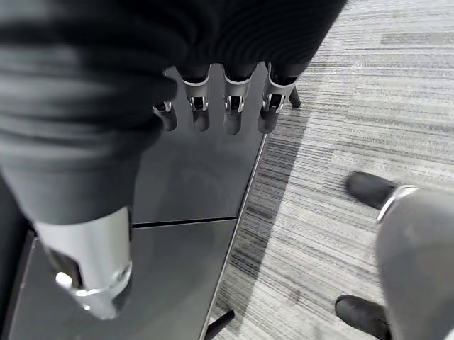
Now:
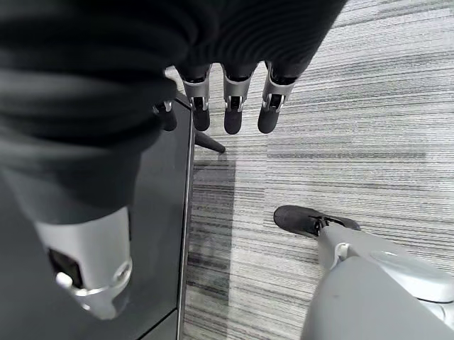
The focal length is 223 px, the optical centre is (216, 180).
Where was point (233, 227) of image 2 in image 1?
[289, 182]
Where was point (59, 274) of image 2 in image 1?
on the gripper
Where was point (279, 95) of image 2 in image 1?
on the gripper
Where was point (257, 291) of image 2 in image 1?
[299, 246]
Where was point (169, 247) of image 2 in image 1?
[244, 163]
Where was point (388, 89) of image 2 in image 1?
out of view
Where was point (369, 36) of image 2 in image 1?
out of view
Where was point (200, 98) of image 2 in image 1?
on the gripper
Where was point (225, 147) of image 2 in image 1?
[301, 103]
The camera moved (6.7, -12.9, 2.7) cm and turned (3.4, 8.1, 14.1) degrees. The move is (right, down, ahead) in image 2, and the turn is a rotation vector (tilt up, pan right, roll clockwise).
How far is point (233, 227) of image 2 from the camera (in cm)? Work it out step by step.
In image 1: (289, 182)
Lens distortion: small
With the camera's turn undone = (289, 182) rotated by (-3.4, -8.1, -14.1) degrees = (256, 181)
Disparity in y = 181 - 227 = -46 px
Pixels from centre = 181 - 180 = 1 px
Depth = (focal length * move down - pixels from centre * move ahead) / disparity = (223 * (-12.9) - 1 * 2.7) / (-46) = (-2876.7 - 2.7) / (-46) = -2879.4 / (-46) = 62.6 cm
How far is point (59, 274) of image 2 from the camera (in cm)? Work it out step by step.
In image 1: it moves with the camera, so can't triangulate
Depth ~ 7.3 cm
